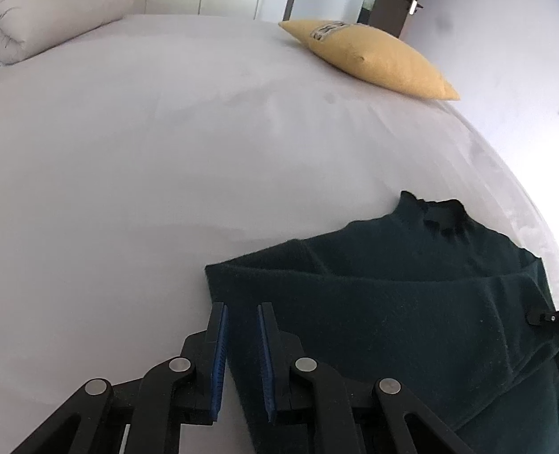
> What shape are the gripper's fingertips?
The gripper's fingertips are long, narrow and straight.
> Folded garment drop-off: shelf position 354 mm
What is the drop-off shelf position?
The drop-off shelf position is 354 mm.
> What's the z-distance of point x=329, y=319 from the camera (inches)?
6.9 in
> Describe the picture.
A dark garment is being handled by black grippers on a bed with a pale sheet, with a yellow pillow and part of a light one at the far end.
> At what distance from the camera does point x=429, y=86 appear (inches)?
24.9 in
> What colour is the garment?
The garment is a very dark green, almost black.
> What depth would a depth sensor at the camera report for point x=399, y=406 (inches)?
2.3 in
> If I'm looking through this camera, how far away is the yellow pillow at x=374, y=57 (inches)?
21.7 in
